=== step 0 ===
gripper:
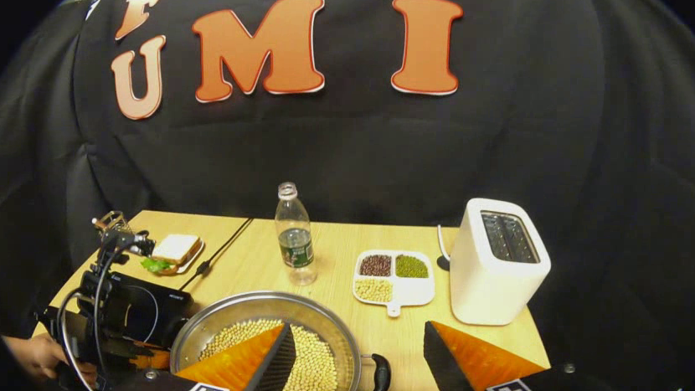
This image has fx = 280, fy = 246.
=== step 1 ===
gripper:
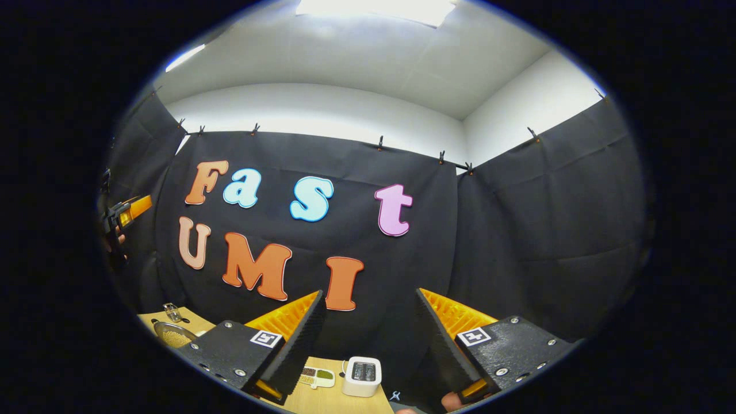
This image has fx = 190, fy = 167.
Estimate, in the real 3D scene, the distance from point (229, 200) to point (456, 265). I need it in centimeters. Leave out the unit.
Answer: 118.3
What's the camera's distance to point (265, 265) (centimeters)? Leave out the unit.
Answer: 73.0
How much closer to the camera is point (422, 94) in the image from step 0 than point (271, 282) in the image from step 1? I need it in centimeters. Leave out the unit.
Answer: 11.6
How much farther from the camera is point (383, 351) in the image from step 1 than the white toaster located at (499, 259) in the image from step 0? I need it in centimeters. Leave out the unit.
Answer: 36.1
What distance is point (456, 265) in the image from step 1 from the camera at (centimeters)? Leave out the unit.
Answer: 77.6
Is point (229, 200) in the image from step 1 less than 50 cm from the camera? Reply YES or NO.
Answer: NO
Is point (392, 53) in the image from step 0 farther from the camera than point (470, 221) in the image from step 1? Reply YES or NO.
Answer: NO
